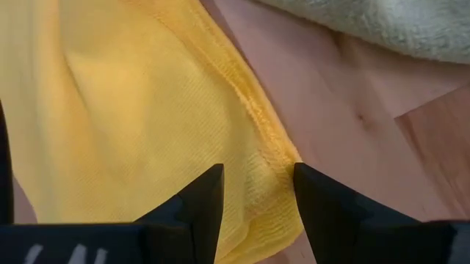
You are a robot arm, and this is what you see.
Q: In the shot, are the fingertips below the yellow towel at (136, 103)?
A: yes
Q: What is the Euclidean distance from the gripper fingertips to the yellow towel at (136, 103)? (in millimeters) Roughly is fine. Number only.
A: 88
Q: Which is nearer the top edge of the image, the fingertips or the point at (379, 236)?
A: the fingertips
